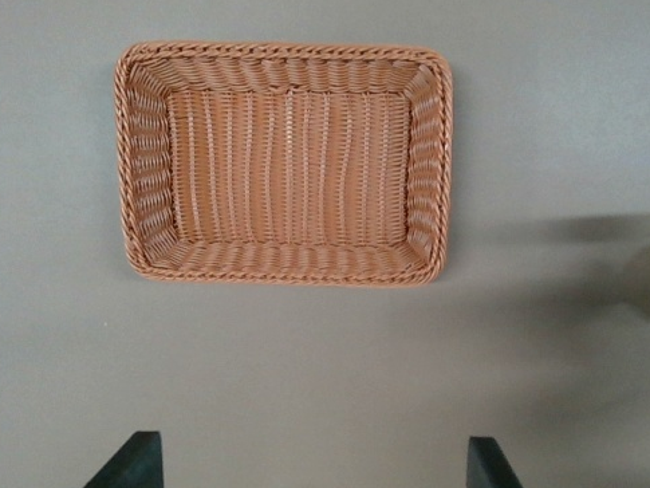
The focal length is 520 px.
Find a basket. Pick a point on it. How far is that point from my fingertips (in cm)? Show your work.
Where the fingertips would meet: pixel (316, 465), depth: about 16.4 cm
Basket: pixel (280, 162), depth: about 59.9 cm
Forward = object depth - fingertip depth = 59.9 - 16.4 = 43.5 cm
Right of the fingertips: about -6.8 cm
Down from the fingertips: about -18.4 cm
Straight-line distance = sqrt(forward^2 + right^2 + down^2) = sqrt(43.5^2 + (-6.8)^2 + (-18.4)^2) = 47.7 cm
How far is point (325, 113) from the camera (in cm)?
58.8
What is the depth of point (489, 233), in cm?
61.6
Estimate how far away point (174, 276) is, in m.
0.565
